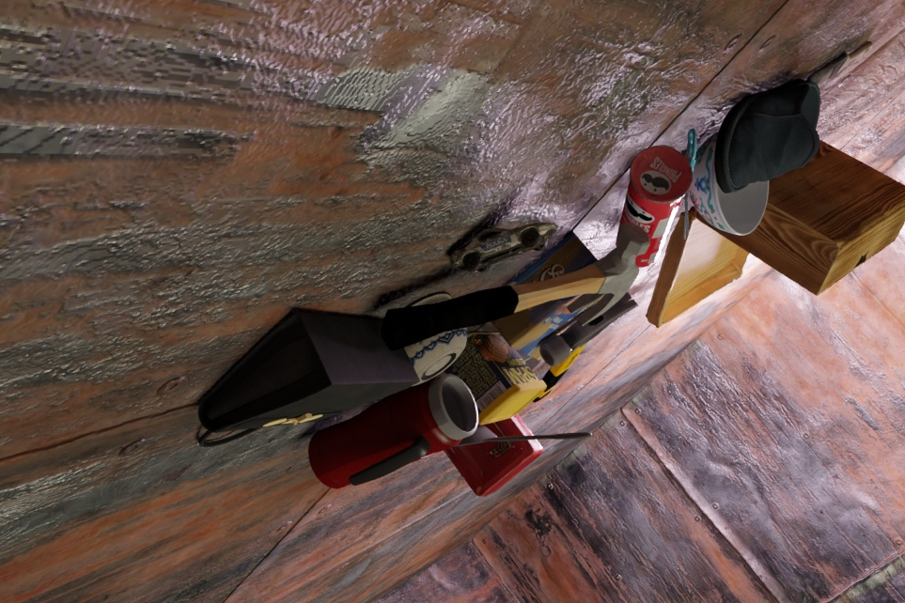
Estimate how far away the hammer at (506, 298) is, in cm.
94.0
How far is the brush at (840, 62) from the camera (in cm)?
124.0
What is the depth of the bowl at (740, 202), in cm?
115.0
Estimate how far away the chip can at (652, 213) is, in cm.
110.1
